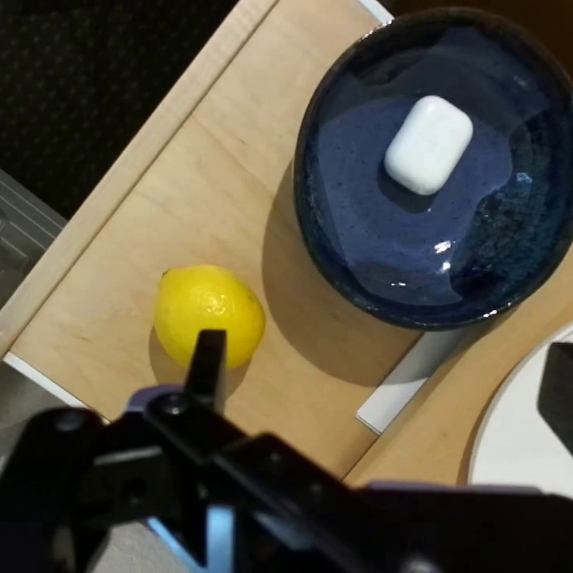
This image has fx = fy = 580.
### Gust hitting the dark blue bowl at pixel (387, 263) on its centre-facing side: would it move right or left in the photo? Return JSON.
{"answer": "right"}

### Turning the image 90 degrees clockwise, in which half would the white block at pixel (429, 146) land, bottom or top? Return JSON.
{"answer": "bottom"}

